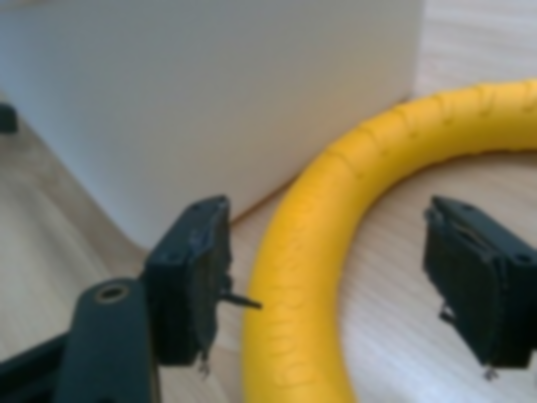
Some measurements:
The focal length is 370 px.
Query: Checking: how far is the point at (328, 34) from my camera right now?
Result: about 19.4 cm
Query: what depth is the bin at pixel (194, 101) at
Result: about 16.9 cm
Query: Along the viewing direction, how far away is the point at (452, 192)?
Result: about 20.9 cm
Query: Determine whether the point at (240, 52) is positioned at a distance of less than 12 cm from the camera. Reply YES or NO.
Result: NO
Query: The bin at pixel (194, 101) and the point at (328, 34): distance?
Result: about 8.3 cm
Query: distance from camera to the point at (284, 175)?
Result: about 22.9 cm
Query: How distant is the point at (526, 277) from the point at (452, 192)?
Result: about 15.8 cm
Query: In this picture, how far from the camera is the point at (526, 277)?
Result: about 6.5 cm
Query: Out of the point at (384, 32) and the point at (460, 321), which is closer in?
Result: the point at (460, 321)
